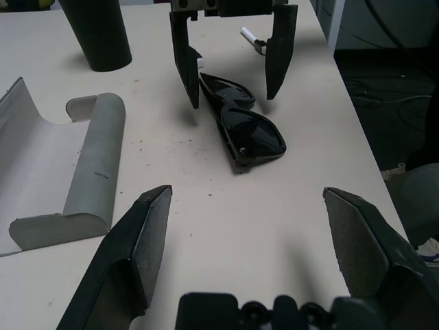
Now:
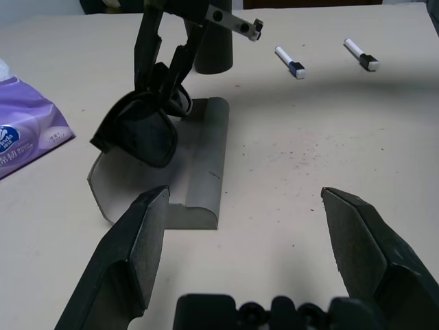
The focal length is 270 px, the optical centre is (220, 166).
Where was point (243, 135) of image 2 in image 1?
[140, 129]
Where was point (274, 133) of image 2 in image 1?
[172, 123]
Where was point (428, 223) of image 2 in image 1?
[314, 188]
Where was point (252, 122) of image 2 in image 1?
[150, 115]
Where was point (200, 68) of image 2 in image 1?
[94, 64]
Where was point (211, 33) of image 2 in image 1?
[98, 26]
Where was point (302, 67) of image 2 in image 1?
[200, 56]
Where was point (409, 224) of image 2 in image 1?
[299, 192]
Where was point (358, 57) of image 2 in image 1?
[253, 43]
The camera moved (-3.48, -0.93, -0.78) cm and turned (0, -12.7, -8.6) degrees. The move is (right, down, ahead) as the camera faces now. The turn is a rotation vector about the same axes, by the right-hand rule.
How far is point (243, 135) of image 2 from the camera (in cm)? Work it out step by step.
Match in image 1: (140, 129)
Lens distortion: small
Corrected for the turn = (140, 129) rotated by (0, 12.7, 8.6) degrees = (208, 124)
Disparity in x = 208 - 243 = -35 px
Pixels from centre = 208 - 220 = -12 px
Depth = (focal length · move right - pixels from centre · move ahead) / disparity = (270 · (-3.48) - (-12) · (-0.78)) / (-35) = (-939.6 - 9.36) / (-35) = -948.96 / (-35) = 27.1 cm
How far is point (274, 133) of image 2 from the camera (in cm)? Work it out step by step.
Match in image 1: (172, 123)
Lens distortion: small
Corrected for the turn = (172, 123) rotated by (0, 12.7, 8.6) degrees = (239, 121)
Disparity in x = 239 - 274 = -35 px
Pixels from centre = 239 - 220 = 19 px
Depth = (focal length · move right - pixels from centre · move ahead) / disparity = (270 · (-3.48) - 19 · (-0.78)) / (-35) = (-939.6 - (-14.82)) / (-35) = -924.78 / (-35) = 26.4 cm
